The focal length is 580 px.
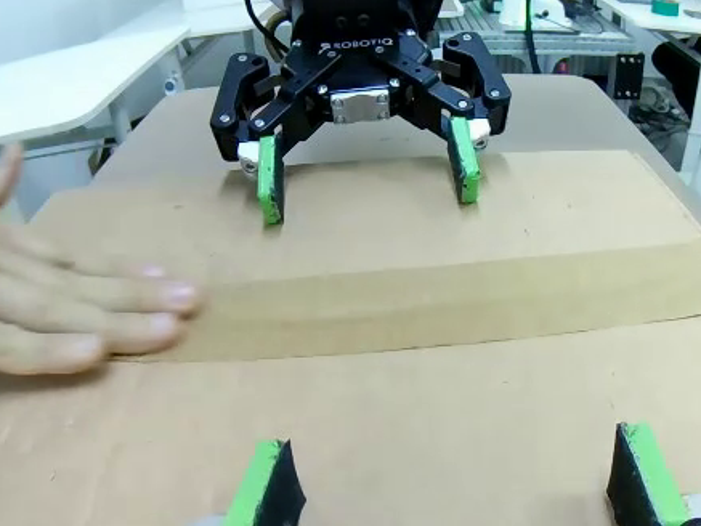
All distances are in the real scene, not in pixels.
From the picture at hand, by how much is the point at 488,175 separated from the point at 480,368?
0.138m

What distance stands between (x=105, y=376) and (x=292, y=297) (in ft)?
0.261

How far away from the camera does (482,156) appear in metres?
0.311

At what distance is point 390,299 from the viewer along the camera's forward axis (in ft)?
0.730

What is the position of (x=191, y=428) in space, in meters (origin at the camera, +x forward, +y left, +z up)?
(0.168, 0.049, -0.050)

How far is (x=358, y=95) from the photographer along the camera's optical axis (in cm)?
28.9

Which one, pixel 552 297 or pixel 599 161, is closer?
pixel 552 297

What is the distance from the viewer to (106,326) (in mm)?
208

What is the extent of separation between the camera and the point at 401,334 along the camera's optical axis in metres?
0.206

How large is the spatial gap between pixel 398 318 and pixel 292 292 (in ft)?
0.150

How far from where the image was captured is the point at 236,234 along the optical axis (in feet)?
0.894

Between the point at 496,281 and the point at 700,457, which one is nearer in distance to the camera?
the point at 700,457

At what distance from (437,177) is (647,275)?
0.121 m

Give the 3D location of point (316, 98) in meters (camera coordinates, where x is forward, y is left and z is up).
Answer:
(0.293, 0.018, 0.085)

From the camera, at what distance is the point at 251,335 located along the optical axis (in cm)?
21.4

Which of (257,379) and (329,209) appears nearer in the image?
(257,379)

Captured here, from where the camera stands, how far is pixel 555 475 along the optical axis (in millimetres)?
141

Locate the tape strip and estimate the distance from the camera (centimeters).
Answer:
(459,305), 21.6 centimeters
